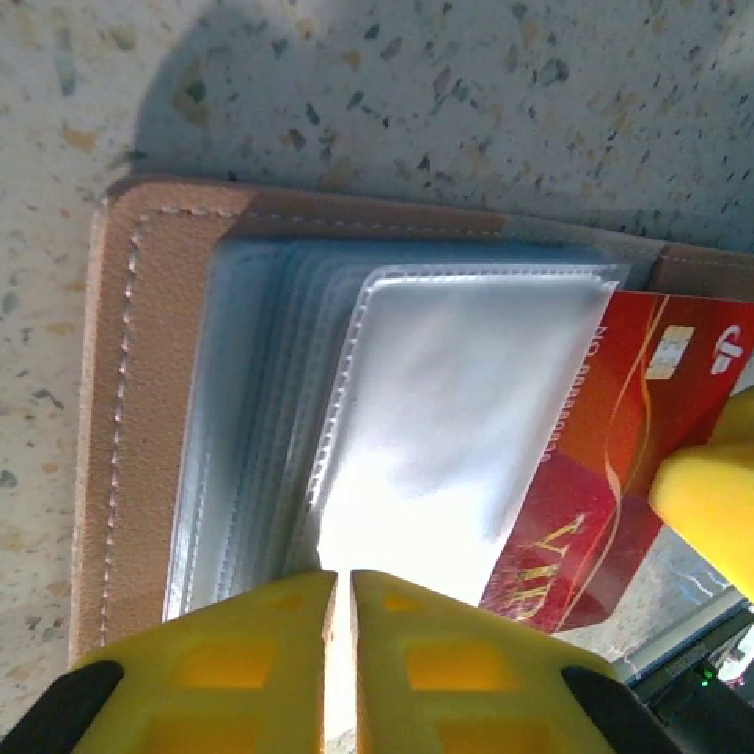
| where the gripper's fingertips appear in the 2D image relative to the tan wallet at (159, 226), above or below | below |
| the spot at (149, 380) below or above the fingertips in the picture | above |
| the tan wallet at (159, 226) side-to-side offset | 1.9 cm left |
